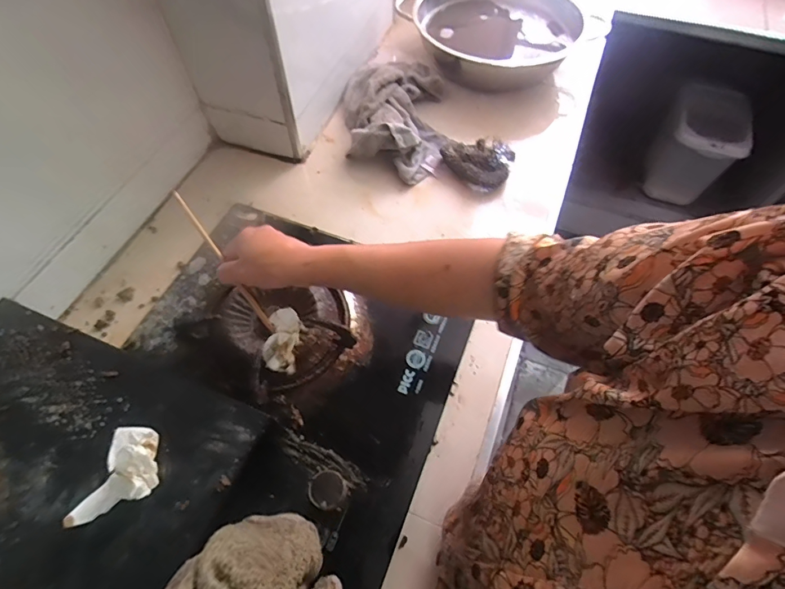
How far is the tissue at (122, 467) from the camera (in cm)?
36.9
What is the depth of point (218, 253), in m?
0.457
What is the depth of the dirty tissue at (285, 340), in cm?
44.5
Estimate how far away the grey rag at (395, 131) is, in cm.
75.7
